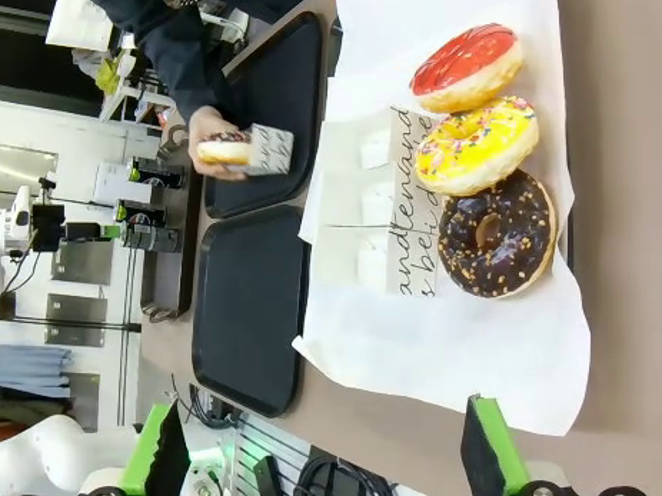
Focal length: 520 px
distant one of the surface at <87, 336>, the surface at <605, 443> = the surface at <87, 336>
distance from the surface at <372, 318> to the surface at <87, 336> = 326 centimetres
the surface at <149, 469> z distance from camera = 10 centimetres
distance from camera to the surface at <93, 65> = 240 centimetres
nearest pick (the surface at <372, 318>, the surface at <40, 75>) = the surface at <372, 318>
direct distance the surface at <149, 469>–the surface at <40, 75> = 404 centimetres
